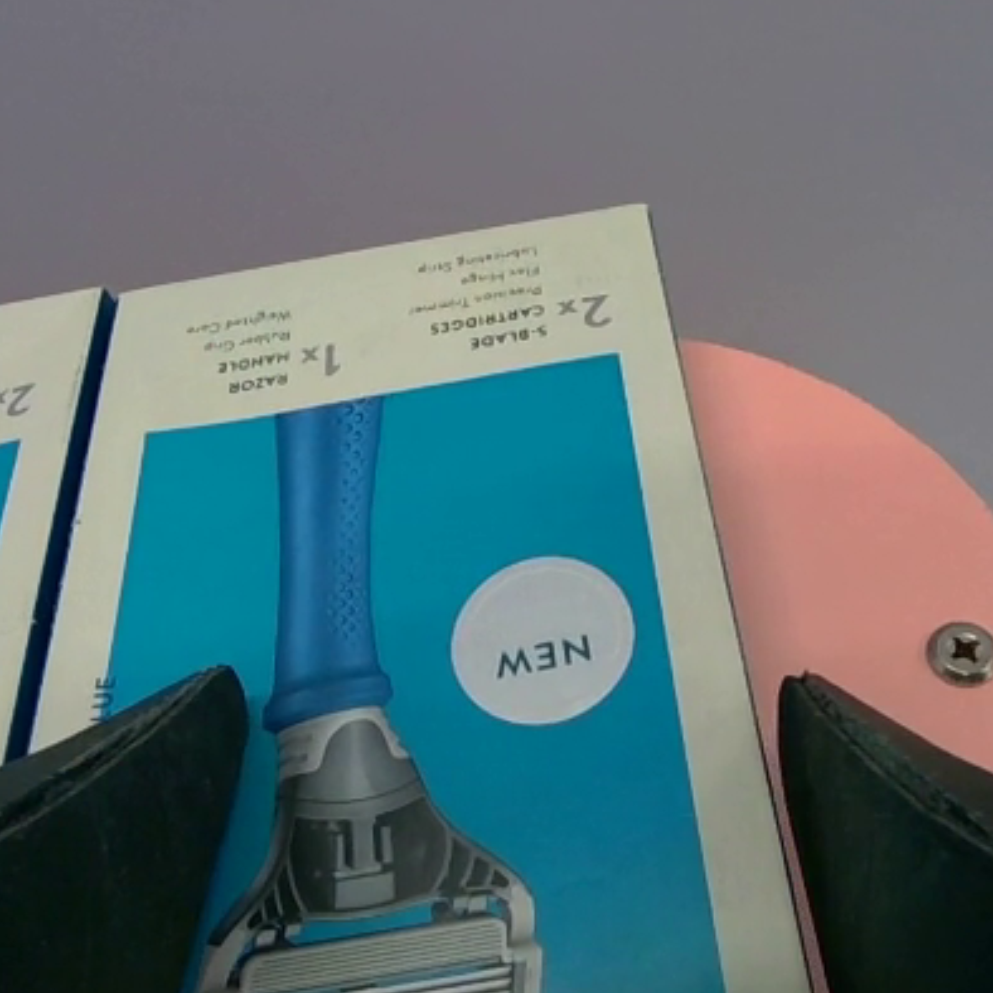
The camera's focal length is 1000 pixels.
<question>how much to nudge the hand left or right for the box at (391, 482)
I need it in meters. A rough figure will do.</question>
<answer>0.02m to the left</answer>
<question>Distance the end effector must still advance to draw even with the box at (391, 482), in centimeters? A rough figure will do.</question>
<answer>~4cm</answer>
